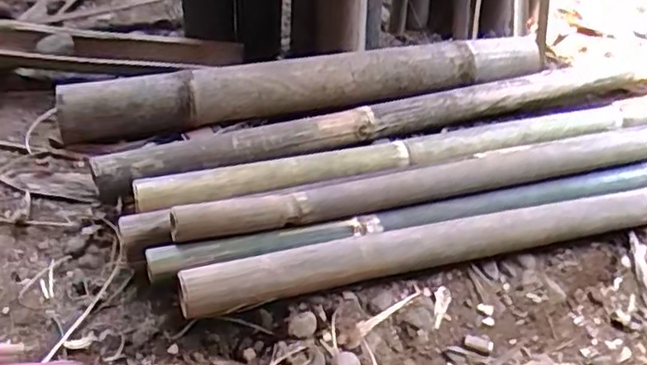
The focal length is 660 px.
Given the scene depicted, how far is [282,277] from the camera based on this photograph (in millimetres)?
694

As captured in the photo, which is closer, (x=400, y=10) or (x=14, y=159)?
(x=14, y=159)

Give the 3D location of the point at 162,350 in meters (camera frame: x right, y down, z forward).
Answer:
(-0.167, 0.174, 0.688)

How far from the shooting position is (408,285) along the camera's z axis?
763 mm

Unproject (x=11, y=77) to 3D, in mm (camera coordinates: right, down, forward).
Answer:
(-446, -150, 943)

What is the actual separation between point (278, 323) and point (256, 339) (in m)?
0.028

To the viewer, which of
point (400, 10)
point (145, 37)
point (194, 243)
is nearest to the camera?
point (194, 243)

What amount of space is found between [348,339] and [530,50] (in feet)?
2.043

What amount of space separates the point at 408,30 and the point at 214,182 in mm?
581

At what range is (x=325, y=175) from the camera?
0.830 metres

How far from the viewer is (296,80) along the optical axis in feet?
3.071

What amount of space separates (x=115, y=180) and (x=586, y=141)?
23.69 inches

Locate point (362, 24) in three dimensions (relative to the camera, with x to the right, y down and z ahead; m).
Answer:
(0.062, -0.249, 1.044)

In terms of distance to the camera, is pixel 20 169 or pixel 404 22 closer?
pixel 20 169

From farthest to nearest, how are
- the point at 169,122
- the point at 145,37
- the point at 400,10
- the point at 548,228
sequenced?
1. the point at 400,10
2. the point at 145,37
3. the point at 169,122
4. the point at 548,228

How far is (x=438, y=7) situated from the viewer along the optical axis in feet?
3.995

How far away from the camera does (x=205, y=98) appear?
884 mm

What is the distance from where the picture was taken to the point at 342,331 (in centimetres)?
71.4

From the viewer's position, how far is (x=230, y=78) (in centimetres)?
89.8

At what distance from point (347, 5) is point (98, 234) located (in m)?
0.512

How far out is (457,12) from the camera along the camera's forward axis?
41.25 inches

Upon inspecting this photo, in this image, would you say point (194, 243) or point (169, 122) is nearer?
point (194, 243)

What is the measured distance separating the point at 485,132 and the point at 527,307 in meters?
0.251
